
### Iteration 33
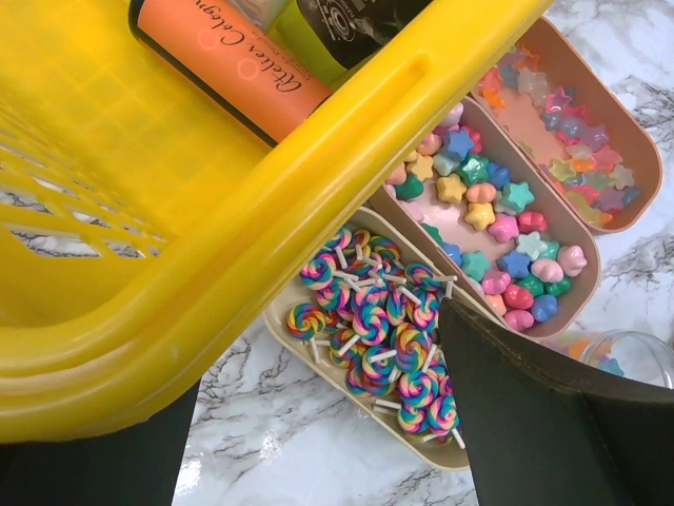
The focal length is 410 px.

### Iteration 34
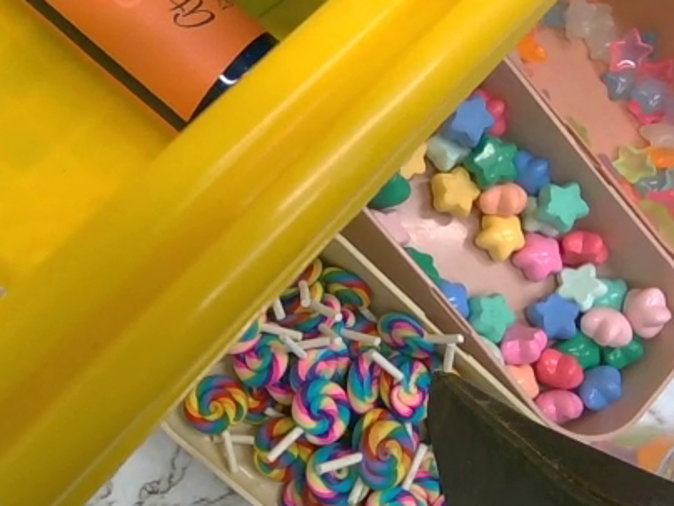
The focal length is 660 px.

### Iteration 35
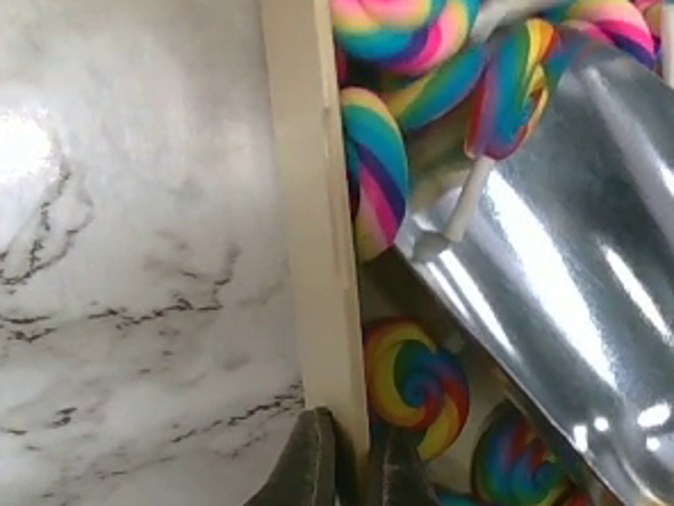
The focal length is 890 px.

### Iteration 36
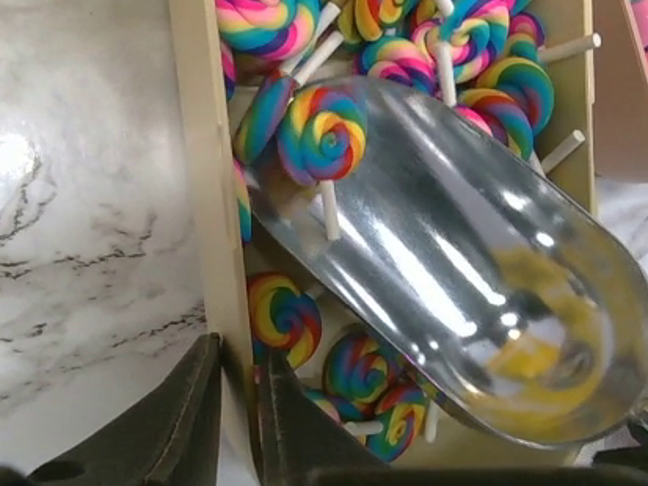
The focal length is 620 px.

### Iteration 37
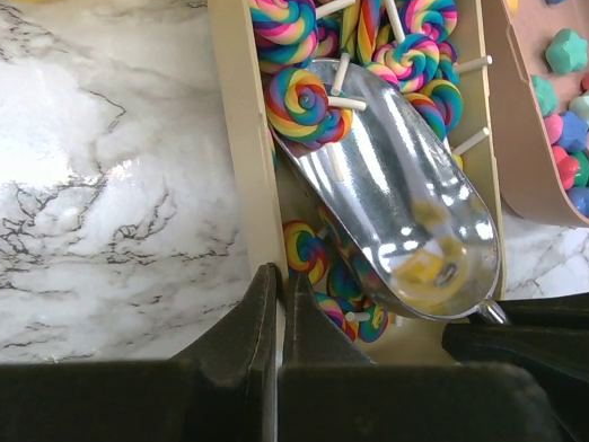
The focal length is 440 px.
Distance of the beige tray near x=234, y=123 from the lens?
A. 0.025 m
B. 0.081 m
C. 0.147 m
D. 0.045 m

C. 0.147 m

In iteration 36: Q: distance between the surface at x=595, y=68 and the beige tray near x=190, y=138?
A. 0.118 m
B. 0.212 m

A. 0.118 m

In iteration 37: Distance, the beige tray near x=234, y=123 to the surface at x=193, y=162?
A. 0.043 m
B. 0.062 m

A. 0.043 m

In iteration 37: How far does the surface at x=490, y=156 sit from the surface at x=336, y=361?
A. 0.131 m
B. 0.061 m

A. 0.131 m

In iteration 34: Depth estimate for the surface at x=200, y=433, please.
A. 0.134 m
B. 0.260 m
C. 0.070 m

B. 0.260 m

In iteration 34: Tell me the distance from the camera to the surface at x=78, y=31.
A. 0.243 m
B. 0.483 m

A. 0.243 m

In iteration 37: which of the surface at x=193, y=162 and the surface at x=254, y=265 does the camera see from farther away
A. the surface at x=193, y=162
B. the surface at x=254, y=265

A. the surface at x=193, y=162

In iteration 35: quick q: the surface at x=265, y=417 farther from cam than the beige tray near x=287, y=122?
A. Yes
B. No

A. Yes

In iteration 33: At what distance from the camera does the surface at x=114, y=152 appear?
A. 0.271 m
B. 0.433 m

A. 0.271 m

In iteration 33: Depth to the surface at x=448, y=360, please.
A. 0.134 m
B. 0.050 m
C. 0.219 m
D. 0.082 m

A. 0.134 m

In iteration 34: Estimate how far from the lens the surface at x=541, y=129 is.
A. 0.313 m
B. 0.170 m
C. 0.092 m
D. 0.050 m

A. 0.313 m

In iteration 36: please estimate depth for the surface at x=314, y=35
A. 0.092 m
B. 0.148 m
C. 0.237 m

B. 0.148 m

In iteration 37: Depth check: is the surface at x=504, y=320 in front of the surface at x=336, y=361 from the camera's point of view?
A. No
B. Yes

A. No

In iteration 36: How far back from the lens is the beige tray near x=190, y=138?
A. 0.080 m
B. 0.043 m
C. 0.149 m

C. 0.149 m

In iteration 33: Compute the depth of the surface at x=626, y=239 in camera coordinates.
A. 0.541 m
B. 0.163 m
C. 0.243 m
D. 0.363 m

D. 0.363 m

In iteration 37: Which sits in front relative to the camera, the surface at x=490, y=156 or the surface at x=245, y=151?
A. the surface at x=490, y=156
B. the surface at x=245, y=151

B. the surface at x=245, y=151

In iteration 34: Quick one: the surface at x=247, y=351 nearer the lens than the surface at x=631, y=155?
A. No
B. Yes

B. Yes

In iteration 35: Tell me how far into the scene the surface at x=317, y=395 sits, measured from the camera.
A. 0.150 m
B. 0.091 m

A. 0.150 m

